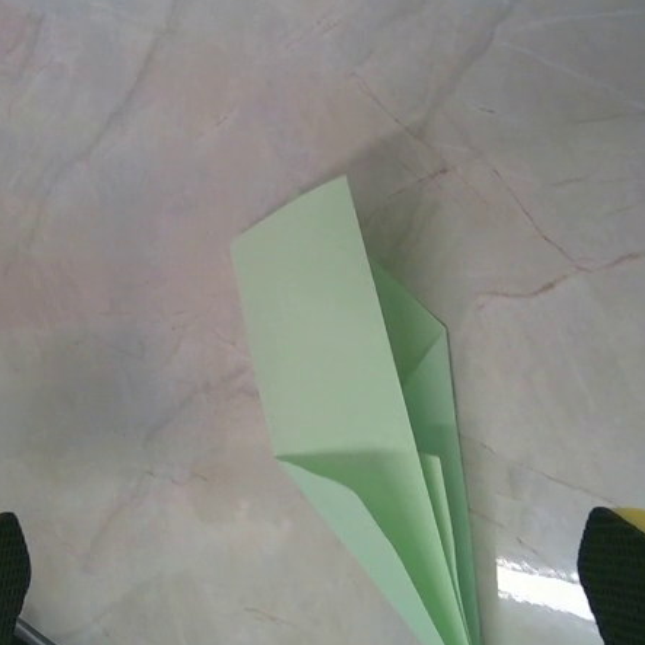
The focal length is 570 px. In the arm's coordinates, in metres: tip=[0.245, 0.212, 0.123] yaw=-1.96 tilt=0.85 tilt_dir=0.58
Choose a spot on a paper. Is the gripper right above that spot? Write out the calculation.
Paper: pixel (350, 354)
Going straight down, the gripper lands at: (554, 428)
Offset right in the picture ≈ -0.070 m
Offset up in the picture ≈ 0.021 m
Picture right, in the arm's axes = (cos(yaw), sin(yaw)) = (cos(-1.96), sin(-1.96)) = (-0.379, -0.925)
Picture up, in the arm's axes = (-sin(yaw), cos(yaw)) = (0.925, -0.379)
Move = offset right · picture right + offset up · picture up = -0.070 · (-0.379, -0.925) + 0.021 · (0.925, -0.379) = (0.046, 0.057) m
Goal = tip + move = (0.245, 0.212) + (0.046, 0.057) = (0.291, 0.269) m
Length of the move = √(0.046² + 0.057²) = 0.073 m
Lined up (within 0.02 m)? 0.073 ≥ 0.02, so no
